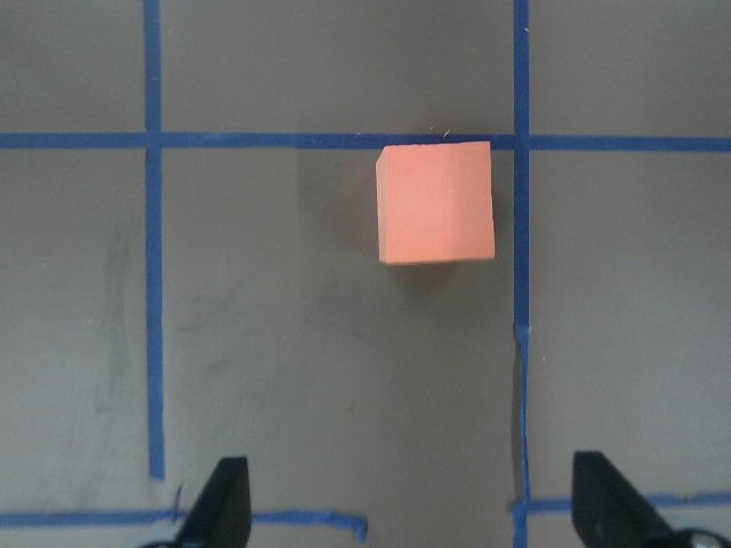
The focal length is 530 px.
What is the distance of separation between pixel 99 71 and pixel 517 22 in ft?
0.865

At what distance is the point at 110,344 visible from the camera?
13.15 inches

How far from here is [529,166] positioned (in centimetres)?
34.2

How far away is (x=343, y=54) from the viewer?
333mm

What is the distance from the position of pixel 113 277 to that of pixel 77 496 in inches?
5.58

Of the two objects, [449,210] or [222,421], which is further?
[222,421]

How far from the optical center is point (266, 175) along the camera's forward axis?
334 mm

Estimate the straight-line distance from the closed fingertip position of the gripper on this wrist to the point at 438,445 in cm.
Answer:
19.7

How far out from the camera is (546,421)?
0.350 m

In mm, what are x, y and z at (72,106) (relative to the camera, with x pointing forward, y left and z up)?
(326, 182, 105)

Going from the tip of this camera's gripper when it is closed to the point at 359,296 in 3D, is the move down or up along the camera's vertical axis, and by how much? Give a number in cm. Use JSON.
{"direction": "up", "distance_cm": 4.5}

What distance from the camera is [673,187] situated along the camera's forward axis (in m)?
0.347

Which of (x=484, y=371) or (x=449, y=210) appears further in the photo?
(x=484, y=371)

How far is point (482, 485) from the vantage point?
35.0cm

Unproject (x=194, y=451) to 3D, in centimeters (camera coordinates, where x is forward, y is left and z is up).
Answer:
(33.9, 11.0, -11.3)

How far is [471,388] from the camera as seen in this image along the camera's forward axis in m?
0.347

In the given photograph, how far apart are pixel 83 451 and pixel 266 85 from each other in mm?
259

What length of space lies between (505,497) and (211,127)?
0.306 m

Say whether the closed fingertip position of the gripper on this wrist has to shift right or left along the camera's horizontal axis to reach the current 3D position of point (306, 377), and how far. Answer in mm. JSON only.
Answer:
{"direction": "left", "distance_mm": 51}

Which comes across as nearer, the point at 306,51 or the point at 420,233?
the point at 420,233

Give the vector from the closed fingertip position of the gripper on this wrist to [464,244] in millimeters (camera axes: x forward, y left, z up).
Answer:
(112, -38, 74)

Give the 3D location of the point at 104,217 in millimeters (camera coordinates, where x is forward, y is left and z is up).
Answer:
(330, 164, 36)

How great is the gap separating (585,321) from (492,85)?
0.165m

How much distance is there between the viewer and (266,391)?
13.40 inches

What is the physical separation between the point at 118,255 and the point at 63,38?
0.449 ft
